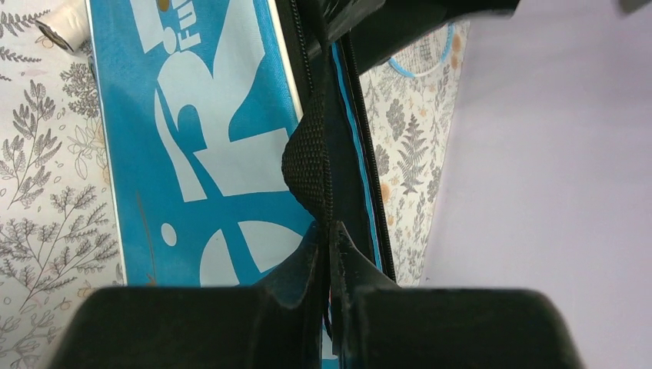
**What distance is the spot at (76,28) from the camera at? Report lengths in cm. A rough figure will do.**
Its depth is about 29 centimeters.

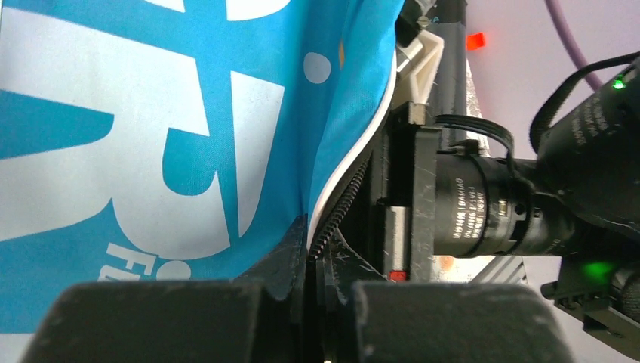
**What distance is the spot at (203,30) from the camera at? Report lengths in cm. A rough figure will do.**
Its depth is about 15 centimeters.

